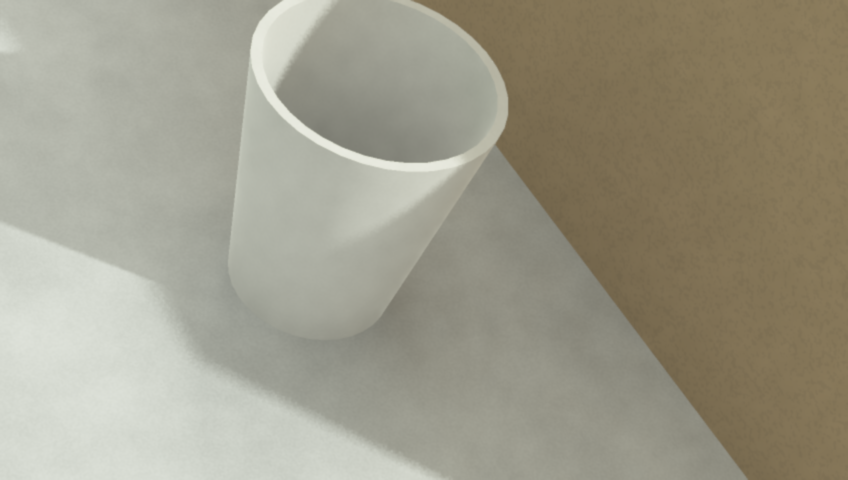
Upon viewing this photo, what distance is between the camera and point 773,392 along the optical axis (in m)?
0.485

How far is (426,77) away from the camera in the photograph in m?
0.483

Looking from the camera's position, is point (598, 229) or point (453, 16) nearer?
point (598, 229)

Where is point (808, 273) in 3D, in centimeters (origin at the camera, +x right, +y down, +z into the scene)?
(10.6, 0.9, 46.4)

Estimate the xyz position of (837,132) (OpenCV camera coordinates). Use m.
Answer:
(0.109, -0.028, 0.444)

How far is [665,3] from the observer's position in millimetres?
488

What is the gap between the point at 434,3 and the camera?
22.99 inches

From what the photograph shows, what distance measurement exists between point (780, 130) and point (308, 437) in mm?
155

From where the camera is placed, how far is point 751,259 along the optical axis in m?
0.481

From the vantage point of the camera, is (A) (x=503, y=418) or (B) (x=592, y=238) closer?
(A) (x=503, y=418)

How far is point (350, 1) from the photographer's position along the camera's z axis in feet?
1.546

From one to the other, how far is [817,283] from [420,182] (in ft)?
0.379

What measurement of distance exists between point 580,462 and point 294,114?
0.131m

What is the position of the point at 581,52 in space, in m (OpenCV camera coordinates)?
(0.049, -0.058, 0.524)

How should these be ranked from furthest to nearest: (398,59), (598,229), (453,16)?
(453,16) → (598,229) → (398,59)

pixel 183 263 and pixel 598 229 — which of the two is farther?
pixel 598 229

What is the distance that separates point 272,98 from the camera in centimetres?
43.2

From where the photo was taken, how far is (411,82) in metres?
0.486

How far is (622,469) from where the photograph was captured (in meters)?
0.491

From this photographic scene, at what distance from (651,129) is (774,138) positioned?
0.165 feet

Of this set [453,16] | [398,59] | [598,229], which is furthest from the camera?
[453,16]

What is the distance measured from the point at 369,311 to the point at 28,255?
0.099 metres

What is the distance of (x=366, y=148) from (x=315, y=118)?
0.019m
